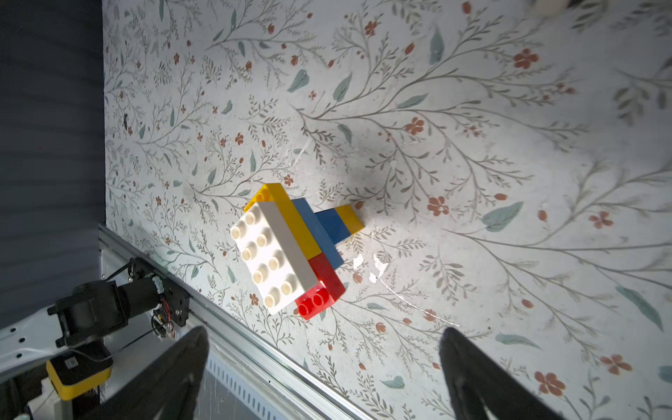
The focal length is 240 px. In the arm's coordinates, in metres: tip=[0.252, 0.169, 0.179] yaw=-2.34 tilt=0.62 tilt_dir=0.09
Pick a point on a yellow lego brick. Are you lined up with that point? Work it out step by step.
Yellow lego brick: pixel (353, 223)
Where the gripper would land if it went straight down: (405, 247)
Error right in the image ~ -0.051 m
Error up in the image ~ 0.021 m
Image right, in the arm's axes = (cos(yaw), sin(yaw)) = (cos(-2.34), sin(-2.34)) = (-0.696, -0.718)
Image up, in the arm's axes = (-sin(yaw), cos(yaw)) = (0.718, -0.696)
Move = error right * image right + error up * image up = -0.051 * (-0.696, -0.718) + 0.021 * (0.718, -0.696) = (0.051, 0.022) m
Target = tip + move = (0.252, 0.169) + (0.051, 0.022) = (0.303, 0.191) m
Distance to move = sqrt(0.051**2 + 0.022**2) = 0.056 m
Lined up (within 0.02 m)? 0.056 >= 0.02, so no
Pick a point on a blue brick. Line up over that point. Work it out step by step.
Blue brick: pixel (311, 221)
Where the gripper would land if it went straight down: (405, 247)
Error right in the image ~ -0.056 m
Error up in the image ~ 0.032 m
Image right, in the arm's axes = (cos(yaw), sin(yaw)) = (cos(-2.34), sin(-2.34)) = (-0.696, -0.718)
Image up, in the arm's axes = (-sin(yaw), cos(yaw)) = (0.718, -0.696)
Move = error right * image right + error up * image up = -0.056 * (-0.696, -0.718) + 0.032 * (0.718, -0.696) = (0.062, 0.018) m
Target = tip + move = (0.252, 0.169) + (0.062, 0.018) = (0.314, 0.187) m
Distance to move = sqrt(0.062**2 + 0.018**2) = 0.065 m
Already lined up (within 0.02 m)? 0.065 >= 0.02, so no
